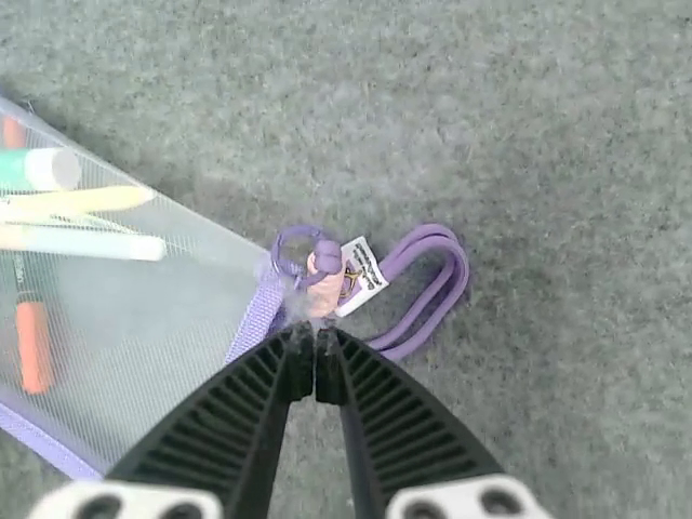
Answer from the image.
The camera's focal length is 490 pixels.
<question>Which is closer to where the photo was taken from, the point at (x=222, y=429) or the point at (x=596, y=163)? Answer in a sentence.</question>
<answer>For the point at (x=222, y=429) versus the point at (x=596, y=163), closer to the camera is the point at (x=222, y=429).</answer>
<question>At what distance from the camera does the point at (x=582, y=124) appear? Round it. Tell me briefly.</question>
<answer>The point at (x=582, y=124) is at a depth of 25 cm.</answer>
<question>Estimate how far from the lens the point at (x=30, y=448) is. Round it. Answer in a sentence.</question>
<answer>The camera is separated from the point at (x=30, y=448) by 22 cm.</answer>
<question>Of the point at (x=212, y=501) and the point at (x=234, y=137), which has the smaller depth? Answer in a sentence.</question>
<answer>Of the point at (x=212, y=501) and the point at (x=234, y=137), nearest the camera position is the point at (x=212, y=501).</answer>
<question>How far would I have to move to get from the point at (x=222, y=429) to the point at (x=402, y=476) in a straight line? Round it. Answer in a sentence.</question>
<answer>Taking depth into account, the point at (x=222, y=429) and the point at (x=402, y=476) are 3 cm apart.</answer>
<question>What depth would a depth sensor at the camera report for the point at (x=402, y=476)? Round it. Answer in a sentence.</question>
<answer>From where the picture was taken, the point at (x=402, y=476) is about 8 cm away.</answer>
